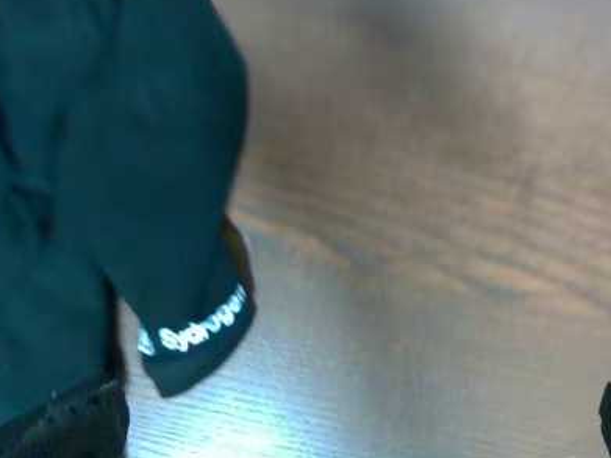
Looking at the image, is the black garment seen at (55,82) situated on the gripper's left or right? -> Left
Forward gap along the gripper's axis between gripper tips and the black garment seen at (55,82)? (Unit: centimeters) -> 19.8 cm
In this wrist-cam shot, should you move up or down to point straight at the black garment seen at (55,82)? -> Up
